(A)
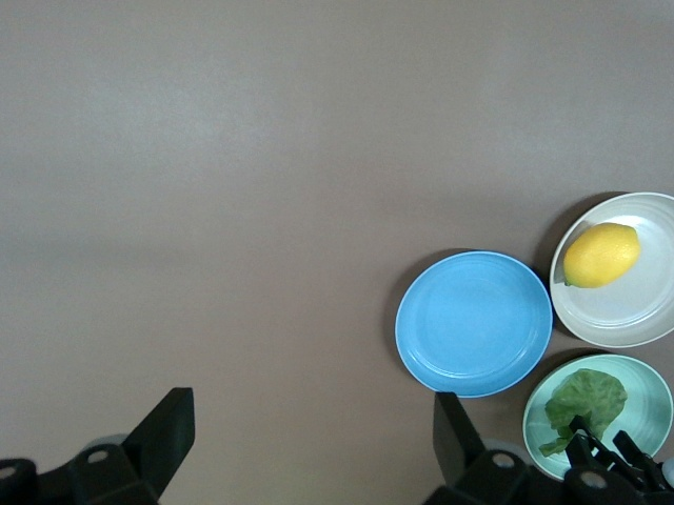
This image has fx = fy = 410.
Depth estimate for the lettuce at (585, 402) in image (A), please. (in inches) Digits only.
21.5
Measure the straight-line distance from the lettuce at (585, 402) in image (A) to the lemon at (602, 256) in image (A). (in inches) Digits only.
8.8
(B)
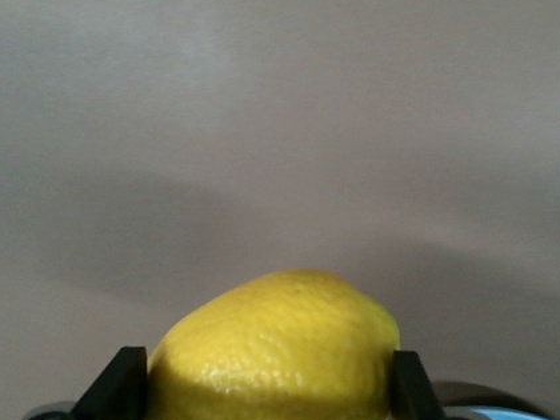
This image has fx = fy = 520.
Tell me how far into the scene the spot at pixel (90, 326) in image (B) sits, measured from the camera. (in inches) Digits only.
12.9
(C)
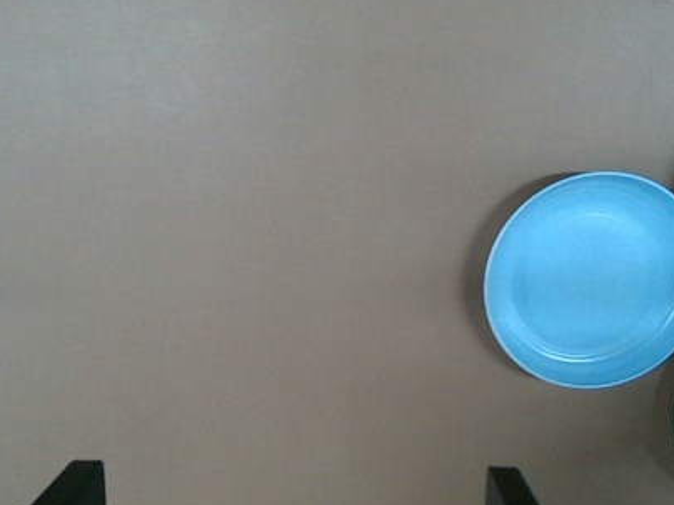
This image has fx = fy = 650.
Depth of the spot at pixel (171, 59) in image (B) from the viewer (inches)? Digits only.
11.4
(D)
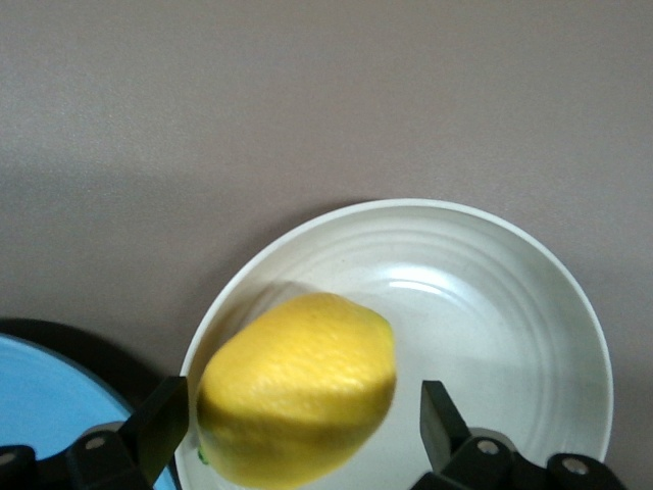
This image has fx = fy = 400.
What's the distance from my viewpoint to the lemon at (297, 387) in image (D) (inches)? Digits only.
4.8
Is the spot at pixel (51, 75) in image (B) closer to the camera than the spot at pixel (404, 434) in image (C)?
Yes
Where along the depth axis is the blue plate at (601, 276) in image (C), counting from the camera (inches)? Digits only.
23.0
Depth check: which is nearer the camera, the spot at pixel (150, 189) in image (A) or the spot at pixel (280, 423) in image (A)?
spot at pixel (150, 189) in image (A)
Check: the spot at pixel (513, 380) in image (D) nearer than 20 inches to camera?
Yes
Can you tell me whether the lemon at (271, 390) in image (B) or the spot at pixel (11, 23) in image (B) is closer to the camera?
lemon at (271, 390) in image (B)
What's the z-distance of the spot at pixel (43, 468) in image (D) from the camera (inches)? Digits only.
4.0
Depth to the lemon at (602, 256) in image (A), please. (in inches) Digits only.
17.7
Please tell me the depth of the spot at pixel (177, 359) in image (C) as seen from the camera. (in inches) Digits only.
24.2
